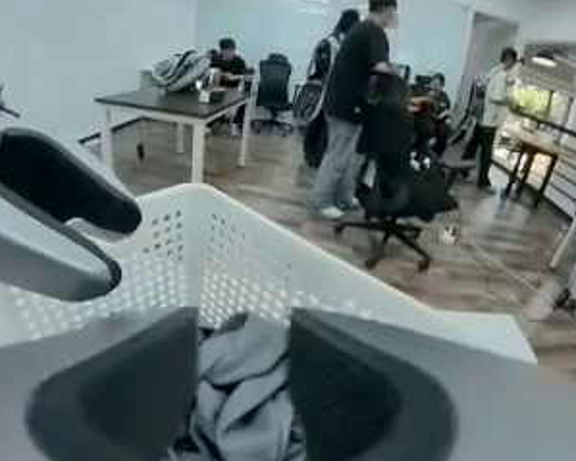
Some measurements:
Input: Tell me the distance from the viewpoint to the spot at (230, 147). Measure in meters. Round it.
Output: 3.3
Input: What's the depth to the spot at (297, 215) (meters)? Round it.
Output: 2.3
Input: Please determine how far apart the spot at (313, 37) and the spot at (212, 274) are. Measure in meters. Round it.
Output: 4.7
